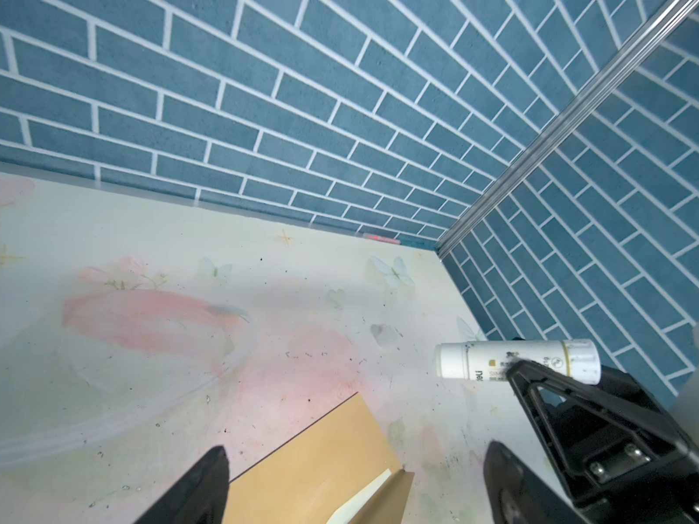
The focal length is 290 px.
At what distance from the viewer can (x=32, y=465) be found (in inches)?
8.61

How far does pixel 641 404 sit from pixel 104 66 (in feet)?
1.847

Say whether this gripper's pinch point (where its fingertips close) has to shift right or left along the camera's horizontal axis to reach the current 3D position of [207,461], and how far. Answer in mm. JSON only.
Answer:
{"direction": "left", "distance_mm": 42}

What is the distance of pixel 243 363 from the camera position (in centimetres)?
35.3

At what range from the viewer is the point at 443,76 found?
0.487m

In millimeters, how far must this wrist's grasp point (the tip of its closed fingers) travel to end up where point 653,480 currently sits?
176

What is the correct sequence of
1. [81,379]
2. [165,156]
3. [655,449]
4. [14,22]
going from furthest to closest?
[165,156]
[14,22]
[81,379]
[655,449]

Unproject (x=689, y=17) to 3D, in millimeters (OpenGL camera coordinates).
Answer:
(571, 381, -522)

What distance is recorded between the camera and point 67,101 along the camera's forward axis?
361 millimetres

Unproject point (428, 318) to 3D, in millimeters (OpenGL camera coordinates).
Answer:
(166, -115, -606)

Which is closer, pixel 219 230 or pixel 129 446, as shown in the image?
pixel 129 446

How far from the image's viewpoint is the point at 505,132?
0.627 metres

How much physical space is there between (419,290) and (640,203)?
426 mm

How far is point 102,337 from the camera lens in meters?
0.297

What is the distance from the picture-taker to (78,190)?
386 millimetres

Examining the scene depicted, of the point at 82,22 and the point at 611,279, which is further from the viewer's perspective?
the point at 611,279

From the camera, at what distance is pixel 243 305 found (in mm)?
403

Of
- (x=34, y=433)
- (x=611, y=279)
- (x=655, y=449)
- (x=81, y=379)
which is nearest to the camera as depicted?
(x=655, y=449)

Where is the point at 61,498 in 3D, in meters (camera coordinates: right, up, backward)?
(-0.221, -0.169, -0.214)

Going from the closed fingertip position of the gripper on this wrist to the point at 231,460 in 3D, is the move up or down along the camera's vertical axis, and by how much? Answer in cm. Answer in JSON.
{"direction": "down", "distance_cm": 12.8}

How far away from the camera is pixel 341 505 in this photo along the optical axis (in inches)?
12.04

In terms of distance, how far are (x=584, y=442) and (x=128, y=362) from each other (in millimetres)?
389

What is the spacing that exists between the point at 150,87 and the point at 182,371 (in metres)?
0.319

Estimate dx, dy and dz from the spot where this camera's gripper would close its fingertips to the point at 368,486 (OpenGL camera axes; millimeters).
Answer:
(22, -194, -243)

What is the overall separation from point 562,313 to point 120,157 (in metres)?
0.831

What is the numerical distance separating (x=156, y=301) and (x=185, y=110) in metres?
0.236

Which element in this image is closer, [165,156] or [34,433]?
[34,433]
